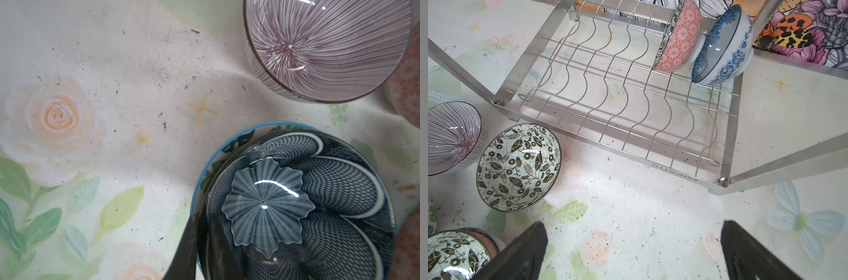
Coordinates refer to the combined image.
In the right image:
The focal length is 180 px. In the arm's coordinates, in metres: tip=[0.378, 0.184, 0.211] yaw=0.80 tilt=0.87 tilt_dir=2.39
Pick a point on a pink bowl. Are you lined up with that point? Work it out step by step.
Pink bowl: pixel (680, 38)
Going straight down, the gripper lands at: (636, 217)
Error right in the image ~ 0.069 m
Error up in the image ~ 0.219 m
Image right, in the arm's axes = (cos(yaw), sin(yaw)) = (cos(0.80), sin(0.80)) = (0.697, 0.717)
Image up, in the arm's axes = (-sin(yaw), cos(yaw)) = (-0.717, 0.697)
Move = error right * image right + error up * image up = 0.069 * (0.697, 0.717) + 0.219 * (-0.717, 0.697) = (-0.109, 0.202) m
Goal = tip + move = (0.378, 0.184) + (-0.109, 0.202) = (0.269, 0.386) m
Distance to move = sqrt((-0.109)**2 + 0.202**2) = 0.230 m
Lined up (within 0.02 m)? 0.230 >= 0.02, so no
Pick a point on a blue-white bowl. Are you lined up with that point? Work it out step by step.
Blue-white bowl: pixel (727, 50)
Going straight down, the gripper lands at: (636, 217)
Error right in the image ~ 0.126 m
Error up in the image ~ 0.192 m
Image right, in the arm's axes = (cos(yaw), sin(yaw)) = (cos(0.80), sin(0.80)) = (0.697, 0.717)
Image up, in the arm's axes = (-sin(yaw), cos(yaw)) = (-0.717, 0.697)
Move = error right * image right + error up * image up = 0.126 * (0.697, 0.717) + 0.192 * (-0.717, 0.697) = (-0.050, 0.224) m
Goal = tip + move = (0.378, 0.184) + (-0.050, 0.224) = (0.328, 0.408) m
Distance to move = sqrt((-0.050)**2 + 0.224**2) = 0.230 m
Lined up (within 0.02 m)? 0.230 >= 0.02, so no
